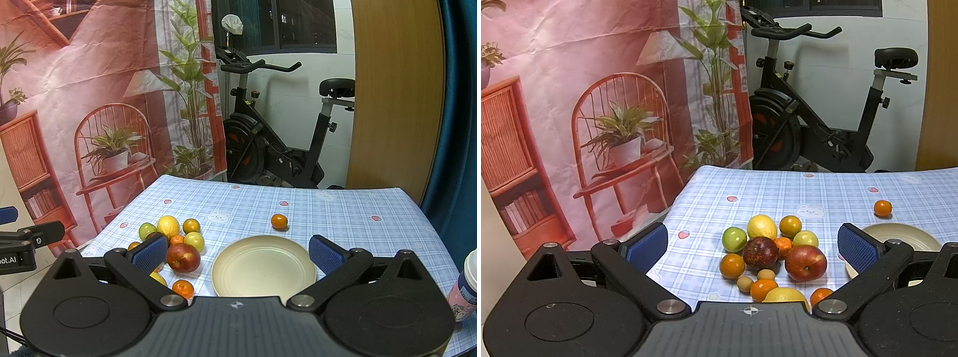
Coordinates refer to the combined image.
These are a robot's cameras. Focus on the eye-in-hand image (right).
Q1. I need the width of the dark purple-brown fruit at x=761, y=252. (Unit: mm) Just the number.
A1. 54

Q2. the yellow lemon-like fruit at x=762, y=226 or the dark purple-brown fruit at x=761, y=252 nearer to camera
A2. dark purple-brown fruit

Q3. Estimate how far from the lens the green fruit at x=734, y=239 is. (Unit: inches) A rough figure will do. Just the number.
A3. 17

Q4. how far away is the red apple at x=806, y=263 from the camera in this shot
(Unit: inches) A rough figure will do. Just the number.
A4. 14

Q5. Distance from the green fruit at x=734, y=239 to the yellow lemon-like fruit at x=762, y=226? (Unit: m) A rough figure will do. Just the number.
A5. 0.05

